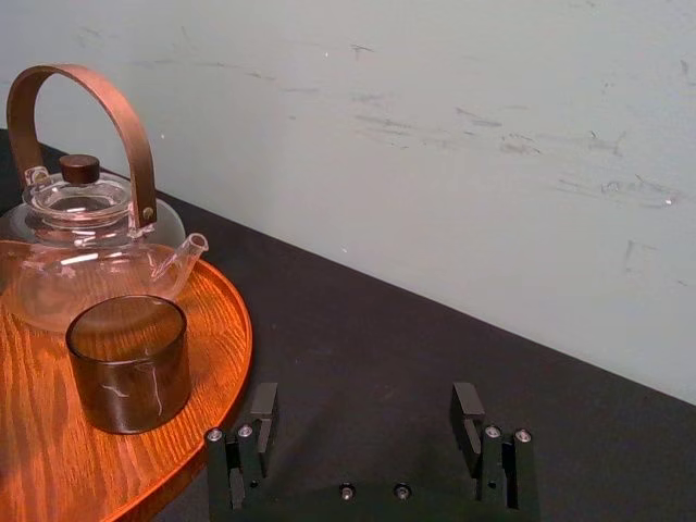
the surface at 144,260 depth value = 0.32 metres.
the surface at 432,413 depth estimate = 0.31 metres.
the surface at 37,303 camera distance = 0.30 metres.
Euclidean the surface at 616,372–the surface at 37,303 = 0.48 metres.
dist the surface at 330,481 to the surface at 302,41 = 0.38 metres.
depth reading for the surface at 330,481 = 0.26 metres.
